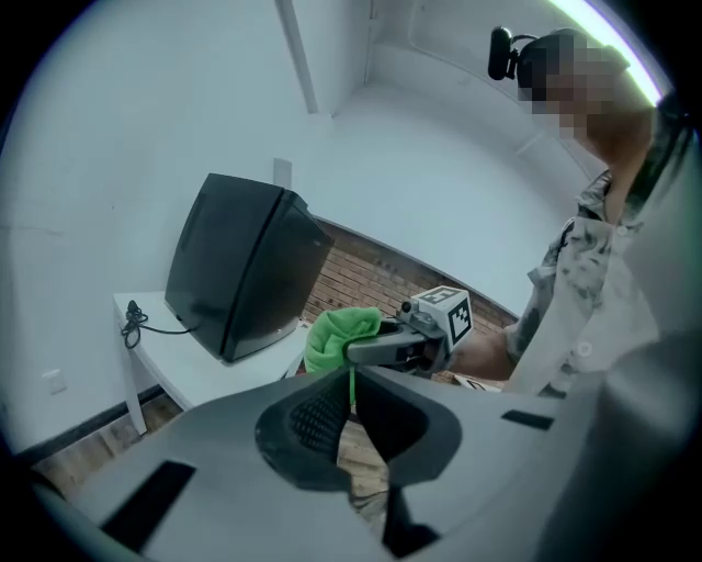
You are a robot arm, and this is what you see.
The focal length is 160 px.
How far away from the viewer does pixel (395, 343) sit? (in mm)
192
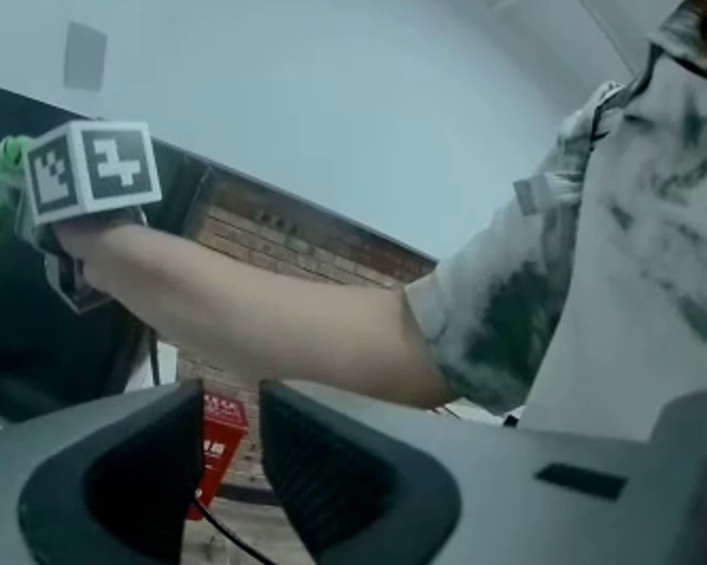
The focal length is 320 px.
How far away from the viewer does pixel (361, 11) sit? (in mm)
1209
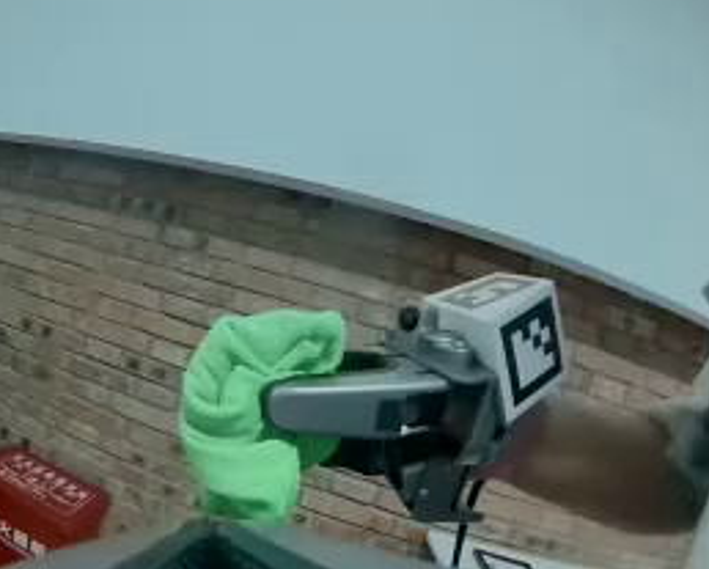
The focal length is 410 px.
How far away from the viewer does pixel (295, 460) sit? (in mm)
219
